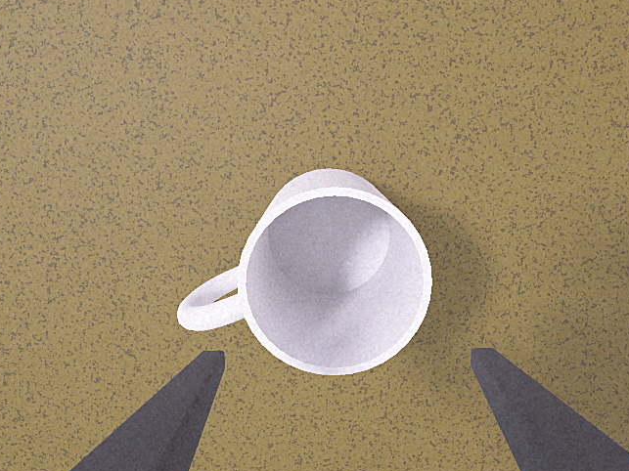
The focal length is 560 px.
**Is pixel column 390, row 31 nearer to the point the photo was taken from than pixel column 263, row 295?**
No

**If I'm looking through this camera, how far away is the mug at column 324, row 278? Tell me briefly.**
Somewhere near 302 millimetres.

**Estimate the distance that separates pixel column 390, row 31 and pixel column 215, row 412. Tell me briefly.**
Roughly 228 millimetres in a straight line.

